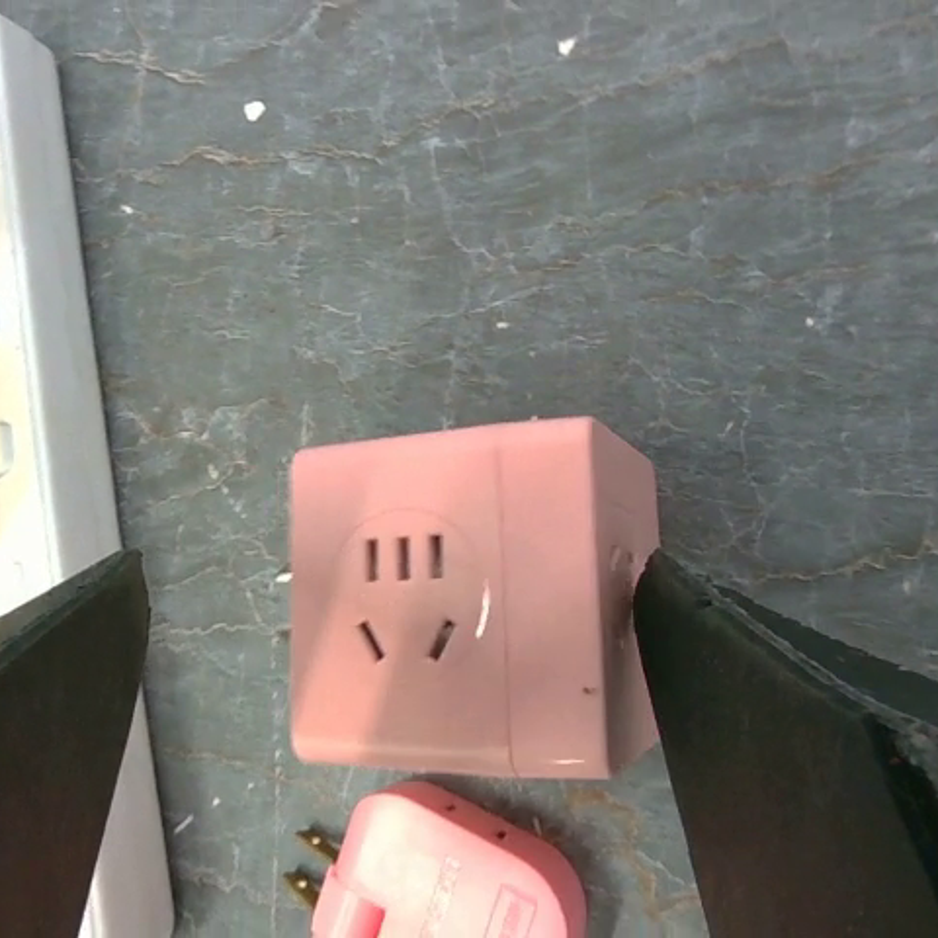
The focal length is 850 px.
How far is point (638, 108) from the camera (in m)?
0.202
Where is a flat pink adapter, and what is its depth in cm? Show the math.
Pixel: (446, 868)
Edge pixels: (335, 859), (567, 859)
Span in pixels = 567 - 335 = 232 px
Physical span ≈ 5.3 cm
Depth = focal length * physical span / span in pixels = 850 * 5.3 / 232 = 19.4 cm
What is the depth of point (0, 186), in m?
0.260
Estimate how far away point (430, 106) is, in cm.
22.9
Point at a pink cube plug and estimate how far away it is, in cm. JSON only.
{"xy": [473, 596], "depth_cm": 14.2}
